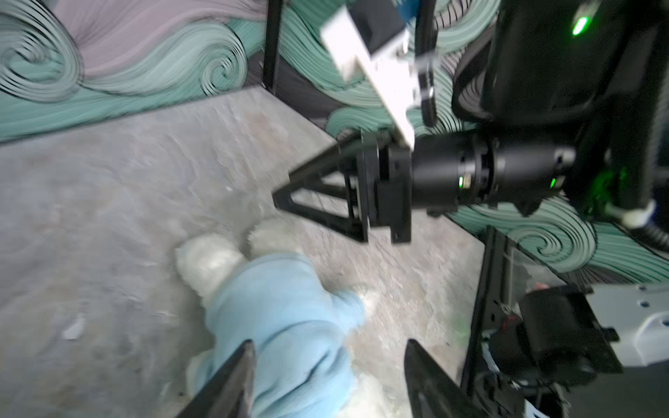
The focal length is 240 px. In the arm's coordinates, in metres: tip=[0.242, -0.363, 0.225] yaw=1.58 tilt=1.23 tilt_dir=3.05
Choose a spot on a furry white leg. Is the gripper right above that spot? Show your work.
Furry white leg: at (210, 257)
Spot straight below the gripper: (287, 394)
Gap right in the image ≈ -0.096 m
Gap up in the image ≈ 0.126 m
Image right, in the arm's axes = (cos(yaw), sin(yaw)) = (cos(1.58), sin(1.58)) = (-0.009, 1.000)
Image up, in the arm's axes = (-sin(yaw), cos(yaw)) = (-1.000, -0.009)
Move = gap right × image right + gap up × image up = -0.096 × (-0.009, 1.000) + 0.126 × (-1.000, -0.009) = (-0.125, -0.097) m
New position = tip + move = (0.242, -0.363) + (-0.125, -0.097) = (0.117, -0.460) m
Length of the move = √((-0.125)² + (-0.097)²) = 0.158 m
Lined up (within 0.02 m)? 0.158 ≥ 0.02, so no
